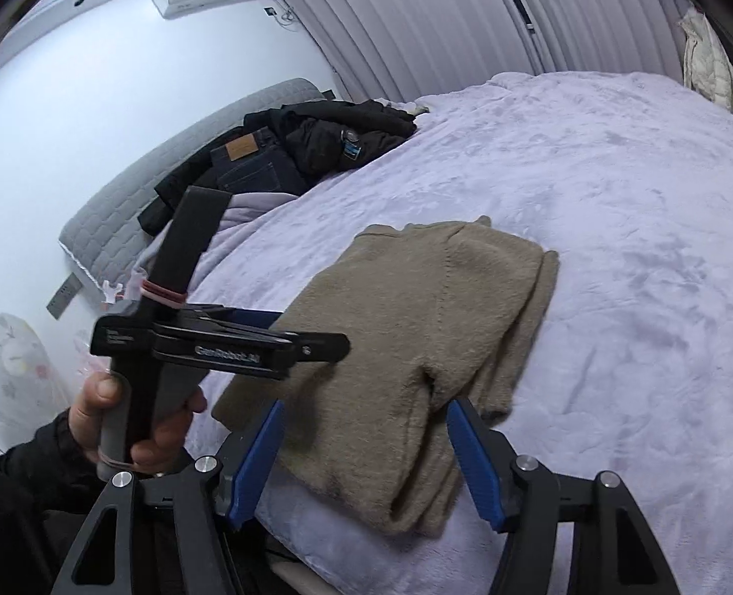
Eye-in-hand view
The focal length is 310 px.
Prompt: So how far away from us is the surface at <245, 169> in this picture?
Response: approx. 0.815 meters

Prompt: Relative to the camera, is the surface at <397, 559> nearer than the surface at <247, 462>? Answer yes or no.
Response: no

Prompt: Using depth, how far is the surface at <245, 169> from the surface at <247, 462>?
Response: approx. 0.915 meters

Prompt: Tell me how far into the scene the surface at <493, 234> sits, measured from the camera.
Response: approx. 0.246 meters

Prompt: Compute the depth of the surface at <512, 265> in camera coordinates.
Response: approx. 0.198 meters

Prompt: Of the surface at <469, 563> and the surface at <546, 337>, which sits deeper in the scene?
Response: the surface at <546, 337>

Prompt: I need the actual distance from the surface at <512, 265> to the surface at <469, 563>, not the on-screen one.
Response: approx. 0.188 meters

